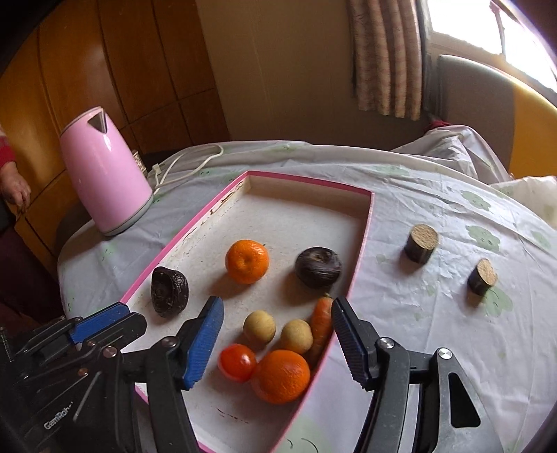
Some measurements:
When the spot at pixel <429, 115> and the spot at pixel <238, 102> are compared by distance to the camera, the closer is the spot at pixel <429, 115>.
Looking at the spot at pixel <248, 141> and the spot at pixel <393, 316>, the camera sits closer to the spot at pixel <393, 316>.
Between the spot at pixel <230, 270> and the spot at pixel <154, 183>, the more distant from the lens is the spot at pixel <154, 183>.
Seen from the camera, the spot at pixel <271, 381> lies at a depth of 110 millimeters.
